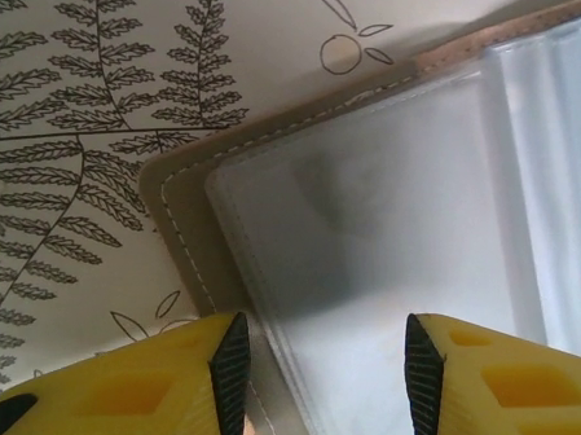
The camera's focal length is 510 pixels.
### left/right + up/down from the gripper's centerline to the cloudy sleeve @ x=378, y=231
Shift it 1.1 cm right and 0.9 cm up.

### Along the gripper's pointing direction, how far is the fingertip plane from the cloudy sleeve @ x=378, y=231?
2.2 cm forward.

